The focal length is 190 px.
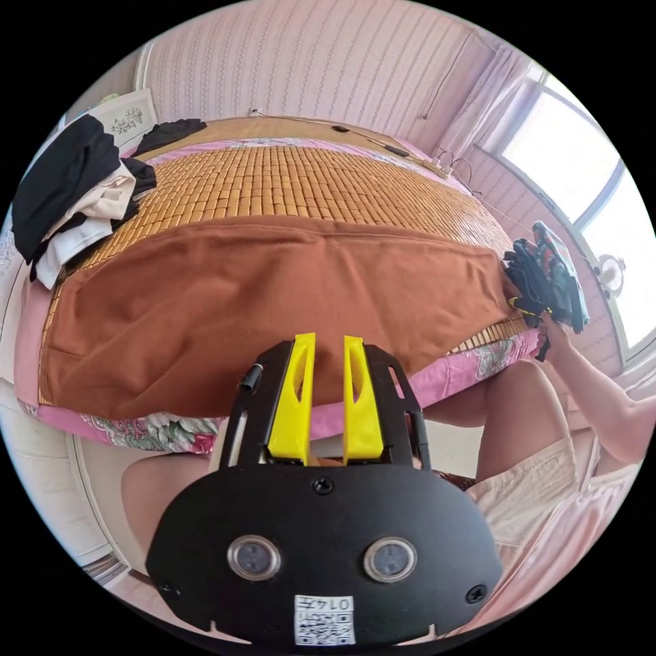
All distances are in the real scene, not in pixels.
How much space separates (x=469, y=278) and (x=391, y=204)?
10.38 inches

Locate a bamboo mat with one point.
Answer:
[293,180]

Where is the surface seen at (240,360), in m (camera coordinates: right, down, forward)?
(-0.081, 0.023, 0.159)

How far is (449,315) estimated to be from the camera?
0.277 metres

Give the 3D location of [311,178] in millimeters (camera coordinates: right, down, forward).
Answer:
(-48, -388, 385)

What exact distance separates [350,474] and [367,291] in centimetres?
22.7

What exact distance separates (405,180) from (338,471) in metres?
0.800

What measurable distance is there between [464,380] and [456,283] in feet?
0.598

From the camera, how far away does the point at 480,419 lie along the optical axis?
0.376 m

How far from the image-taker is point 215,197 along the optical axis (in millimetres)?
288

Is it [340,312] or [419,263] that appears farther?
[419,263]

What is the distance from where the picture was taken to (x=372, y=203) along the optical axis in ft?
1.289

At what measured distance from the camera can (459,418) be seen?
16.90 inches

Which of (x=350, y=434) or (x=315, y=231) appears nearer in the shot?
(x=350, y=434)

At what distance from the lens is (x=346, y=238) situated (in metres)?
0.285

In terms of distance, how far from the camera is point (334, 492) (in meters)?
0.044

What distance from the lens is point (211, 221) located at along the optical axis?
19.3 cm

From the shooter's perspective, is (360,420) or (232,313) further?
(232,313)
